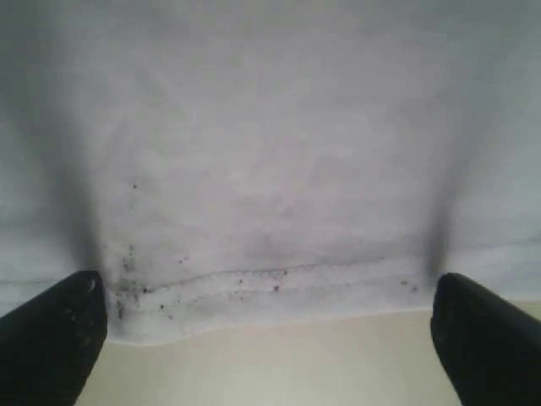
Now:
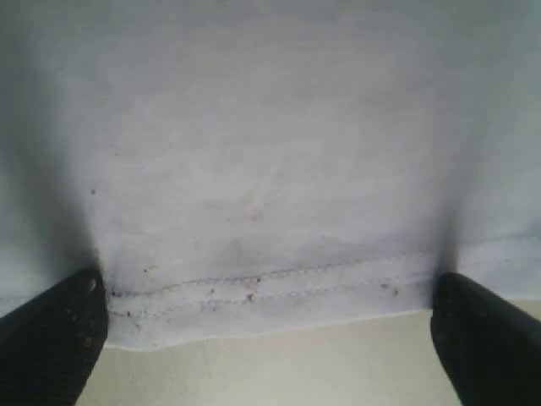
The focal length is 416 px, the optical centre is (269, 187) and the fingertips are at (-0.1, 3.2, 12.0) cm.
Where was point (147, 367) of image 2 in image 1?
[172, 353]
